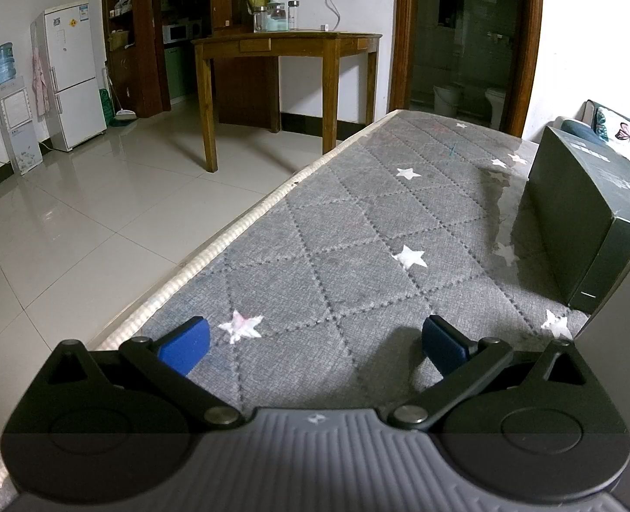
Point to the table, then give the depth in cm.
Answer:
[354, 249], 21.0 cm

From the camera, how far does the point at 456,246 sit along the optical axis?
0.212 metres

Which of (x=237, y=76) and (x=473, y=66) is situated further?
(x=473, y=66)

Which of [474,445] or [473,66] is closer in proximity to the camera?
[474,445]

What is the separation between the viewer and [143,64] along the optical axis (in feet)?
8.208

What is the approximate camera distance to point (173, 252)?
1234 mm

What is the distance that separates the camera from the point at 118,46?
2.473 m

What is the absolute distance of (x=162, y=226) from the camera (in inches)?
53.78

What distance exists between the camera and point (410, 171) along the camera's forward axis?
301 millimetres

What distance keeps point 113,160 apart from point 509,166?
248.1 centimetres

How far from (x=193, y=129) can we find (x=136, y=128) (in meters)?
0.745

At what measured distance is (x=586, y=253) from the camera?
14.8 centimetres

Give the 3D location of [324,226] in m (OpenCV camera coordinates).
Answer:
(0.007, -0.021, 0.230)

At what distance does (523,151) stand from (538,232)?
23.0cm

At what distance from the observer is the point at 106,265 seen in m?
1.152

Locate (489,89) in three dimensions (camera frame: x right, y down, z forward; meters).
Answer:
(1.661, -1.576, 2.484)

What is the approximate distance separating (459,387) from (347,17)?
2.159 metres

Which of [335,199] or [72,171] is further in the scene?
[72,171]
